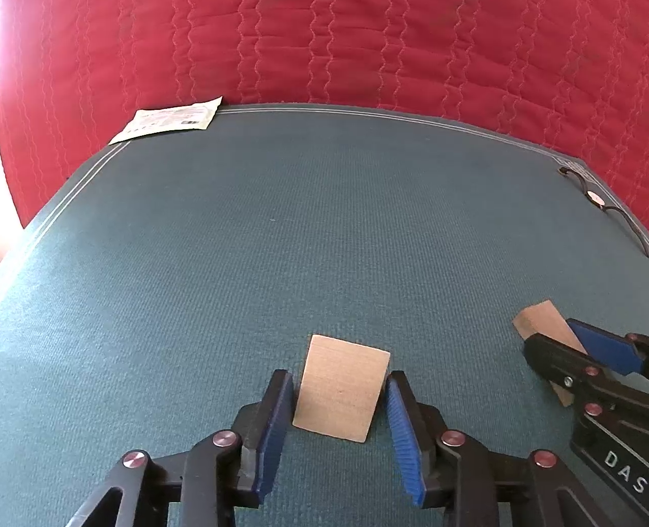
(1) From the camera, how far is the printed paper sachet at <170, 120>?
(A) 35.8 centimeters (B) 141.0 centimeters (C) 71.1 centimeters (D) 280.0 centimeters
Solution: (A)
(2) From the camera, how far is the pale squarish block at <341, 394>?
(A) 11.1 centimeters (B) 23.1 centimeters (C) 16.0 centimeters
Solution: (A)
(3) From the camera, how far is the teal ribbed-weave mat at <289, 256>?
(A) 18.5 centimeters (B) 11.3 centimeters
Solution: (A)
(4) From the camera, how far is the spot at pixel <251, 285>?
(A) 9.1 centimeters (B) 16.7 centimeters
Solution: (B)
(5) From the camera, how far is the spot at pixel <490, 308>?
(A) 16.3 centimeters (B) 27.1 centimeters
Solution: (A)
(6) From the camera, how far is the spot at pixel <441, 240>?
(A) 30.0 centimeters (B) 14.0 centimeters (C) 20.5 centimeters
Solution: (C)
